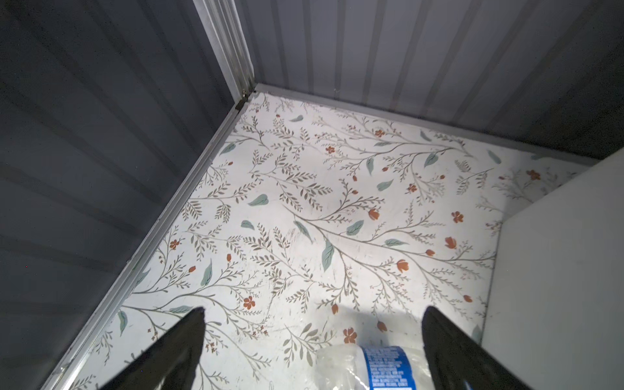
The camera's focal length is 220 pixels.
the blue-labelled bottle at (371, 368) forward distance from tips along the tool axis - 2.0 inches
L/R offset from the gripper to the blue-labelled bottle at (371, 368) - right by 2.2 inches
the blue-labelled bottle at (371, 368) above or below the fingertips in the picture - below
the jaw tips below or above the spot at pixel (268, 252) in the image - below
